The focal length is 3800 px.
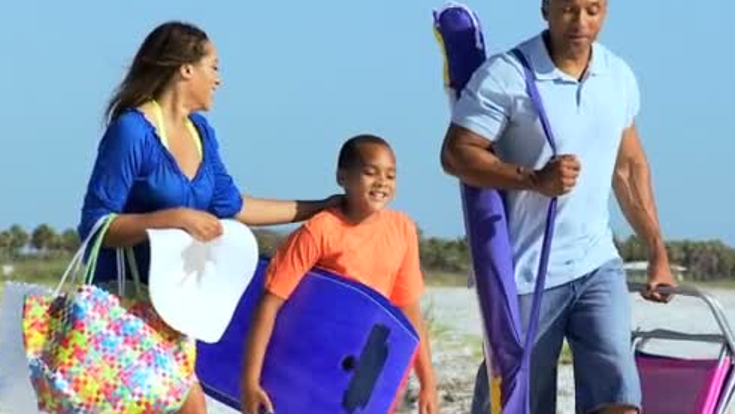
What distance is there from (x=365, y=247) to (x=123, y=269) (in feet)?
3.21

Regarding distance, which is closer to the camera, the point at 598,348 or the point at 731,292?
the point at 598,348

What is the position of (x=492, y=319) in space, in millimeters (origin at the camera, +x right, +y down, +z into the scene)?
(369, 331, 11247)

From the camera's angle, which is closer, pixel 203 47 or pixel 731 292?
pixel 203 47

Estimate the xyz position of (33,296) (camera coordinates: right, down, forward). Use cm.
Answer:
(-93, 25, 1062)

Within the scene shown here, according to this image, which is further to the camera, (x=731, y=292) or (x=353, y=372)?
(x=731, y=292)

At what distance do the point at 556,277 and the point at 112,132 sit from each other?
4.66 feet

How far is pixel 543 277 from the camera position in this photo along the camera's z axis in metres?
11.2

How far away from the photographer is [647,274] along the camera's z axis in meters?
11.9

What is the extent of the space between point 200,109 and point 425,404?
1.21 m

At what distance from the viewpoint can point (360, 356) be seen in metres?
11.7

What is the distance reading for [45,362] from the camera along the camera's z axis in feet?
34.6

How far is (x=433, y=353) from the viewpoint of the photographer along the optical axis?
61.0 ft

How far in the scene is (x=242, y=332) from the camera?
38.6 ft

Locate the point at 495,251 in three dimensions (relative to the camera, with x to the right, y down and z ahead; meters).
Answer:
(0.38, 0.13, 11.19)

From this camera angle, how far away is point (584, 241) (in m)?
11.3

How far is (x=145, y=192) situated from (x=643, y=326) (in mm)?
11834

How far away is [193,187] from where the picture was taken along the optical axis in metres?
11.0

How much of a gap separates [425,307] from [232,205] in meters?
11.3

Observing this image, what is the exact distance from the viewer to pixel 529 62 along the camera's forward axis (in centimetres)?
1127

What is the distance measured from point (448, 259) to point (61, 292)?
69.9ft
